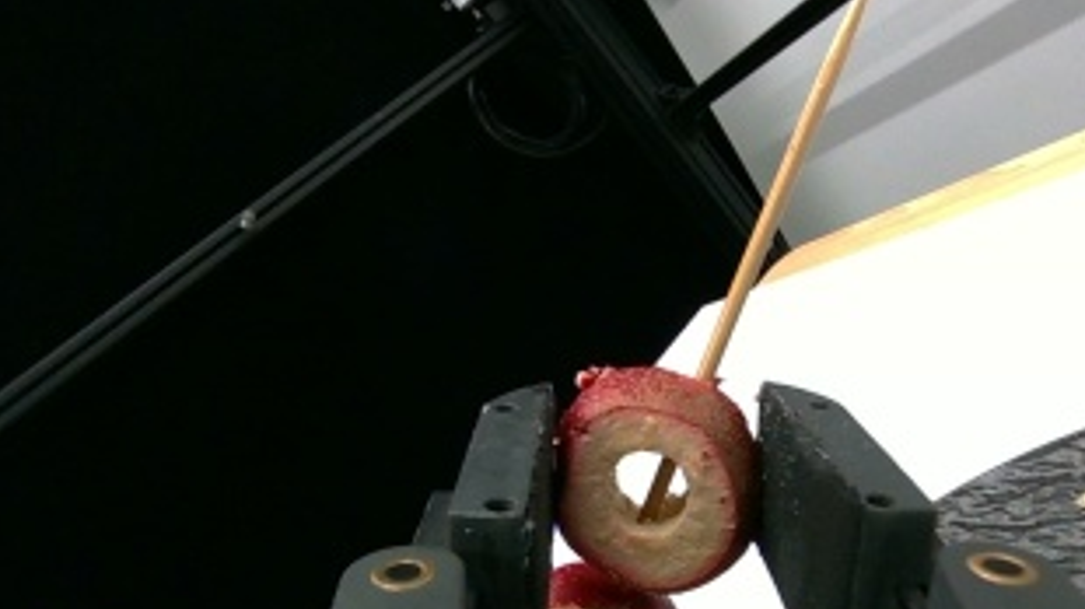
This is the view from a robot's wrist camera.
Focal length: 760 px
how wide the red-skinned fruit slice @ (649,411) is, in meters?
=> About 0.023 m.
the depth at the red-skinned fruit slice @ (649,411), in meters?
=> About 0.087 m.
